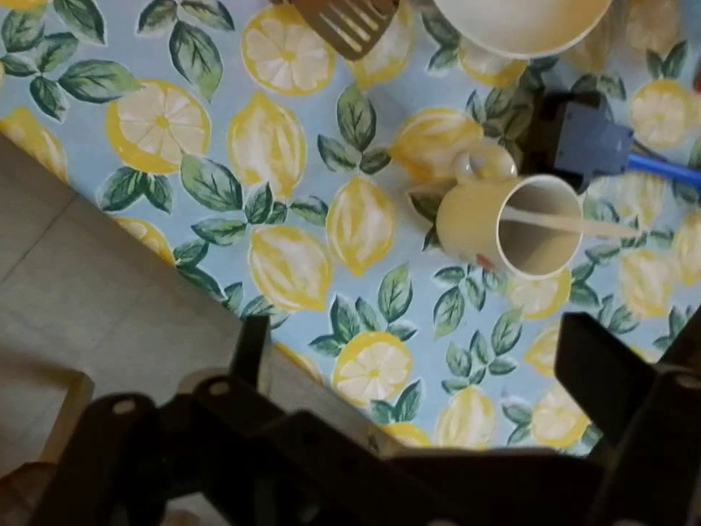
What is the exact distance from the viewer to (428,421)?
53.3 cm

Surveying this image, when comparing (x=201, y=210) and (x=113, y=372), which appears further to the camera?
(x=113, y=372)

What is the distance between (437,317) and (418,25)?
0.264m

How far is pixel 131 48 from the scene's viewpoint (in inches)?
15.76

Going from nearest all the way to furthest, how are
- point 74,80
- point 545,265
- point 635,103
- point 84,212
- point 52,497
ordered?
point 52,497 → point 74,80 → point 545,265 → point 635,103 → point 84,212

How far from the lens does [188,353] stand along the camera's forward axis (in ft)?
4.010

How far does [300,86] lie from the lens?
0.443 m

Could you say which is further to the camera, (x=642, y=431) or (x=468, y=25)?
(x=468, y=25)

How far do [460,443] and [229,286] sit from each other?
28.5 centimetres

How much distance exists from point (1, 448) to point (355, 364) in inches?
40.43

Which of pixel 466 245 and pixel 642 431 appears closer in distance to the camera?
pixel 642 431

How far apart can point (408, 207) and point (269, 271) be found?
141mm

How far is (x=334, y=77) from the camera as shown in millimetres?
451

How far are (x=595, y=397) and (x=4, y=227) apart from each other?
119.7 centimetres

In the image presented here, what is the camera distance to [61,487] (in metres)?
0.083

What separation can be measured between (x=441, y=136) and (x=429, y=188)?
48 mm

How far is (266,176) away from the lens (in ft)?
1.458

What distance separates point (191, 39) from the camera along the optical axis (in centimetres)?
41.2

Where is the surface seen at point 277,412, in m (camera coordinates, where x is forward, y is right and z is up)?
(0.106, -0.015, -0.030)

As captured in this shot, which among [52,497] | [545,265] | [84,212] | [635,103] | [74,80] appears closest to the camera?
[52,497]

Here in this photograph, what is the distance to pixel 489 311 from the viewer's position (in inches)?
21.21

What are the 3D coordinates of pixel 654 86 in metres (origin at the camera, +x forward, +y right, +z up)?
(0.565, 0.307, 0.179)

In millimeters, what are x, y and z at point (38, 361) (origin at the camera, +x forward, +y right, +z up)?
(1114, -673, -214)
